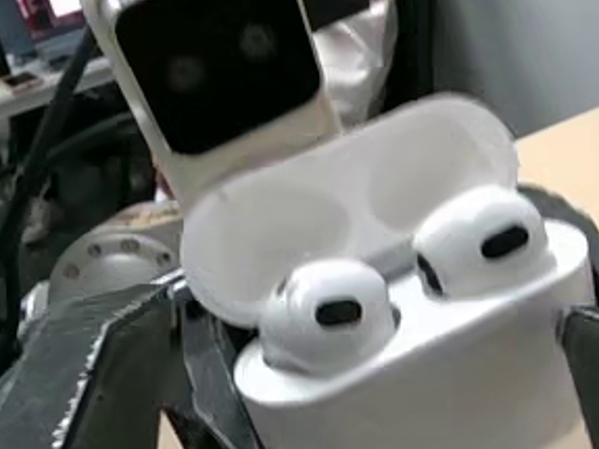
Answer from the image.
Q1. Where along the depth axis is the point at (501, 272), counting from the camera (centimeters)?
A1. It's roughly 11.0 centimeters from the lens.

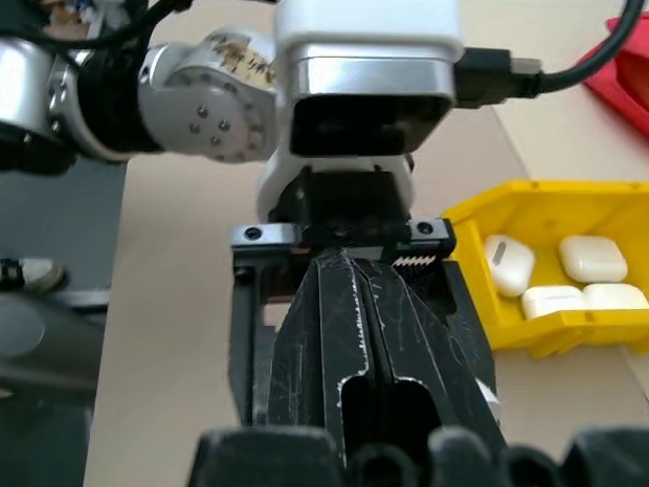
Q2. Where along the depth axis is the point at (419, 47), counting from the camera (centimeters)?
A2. It's roughly 9.9 centimeters from the lens.

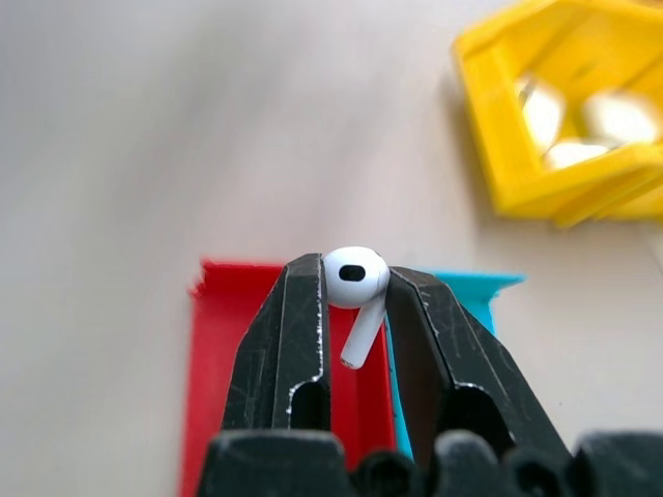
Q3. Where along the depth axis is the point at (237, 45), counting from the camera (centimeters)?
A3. It's roughly 23.4 centimeters from the lens.

